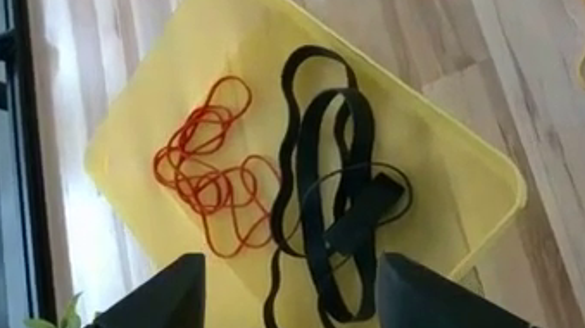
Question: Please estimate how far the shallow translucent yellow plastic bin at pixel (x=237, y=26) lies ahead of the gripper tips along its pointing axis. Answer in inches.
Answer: 13.6 inches

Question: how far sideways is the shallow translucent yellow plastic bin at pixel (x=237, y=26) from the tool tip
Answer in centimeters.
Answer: Left 2.2 centimeters

